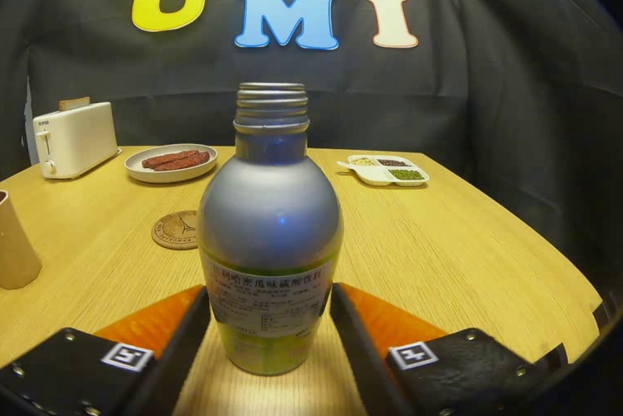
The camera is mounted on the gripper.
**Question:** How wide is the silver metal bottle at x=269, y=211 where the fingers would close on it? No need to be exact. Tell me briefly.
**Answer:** roughly 2 inches

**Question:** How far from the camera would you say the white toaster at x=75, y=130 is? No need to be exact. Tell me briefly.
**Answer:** Its depth is about 18 inches.

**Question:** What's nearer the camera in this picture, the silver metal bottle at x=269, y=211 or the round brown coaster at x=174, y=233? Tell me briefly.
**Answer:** The silver metal bottle, I think.

